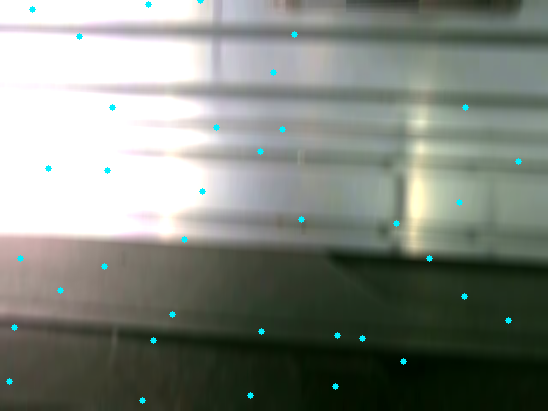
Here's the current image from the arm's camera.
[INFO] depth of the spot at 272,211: 22.9 cm
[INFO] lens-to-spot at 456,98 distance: 21.2 cm
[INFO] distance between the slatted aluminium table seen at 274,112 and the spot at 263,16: 5.8 cm
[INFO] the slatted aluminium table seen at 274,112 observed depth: 21.9 cm
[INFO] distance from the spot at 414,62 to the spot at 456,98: 3.4 cm
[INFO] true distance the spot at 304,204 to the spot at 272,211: 2.2 cm
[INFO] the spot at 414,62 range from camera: 21.0 cm
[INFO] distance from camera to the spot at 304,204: 22.7 cm
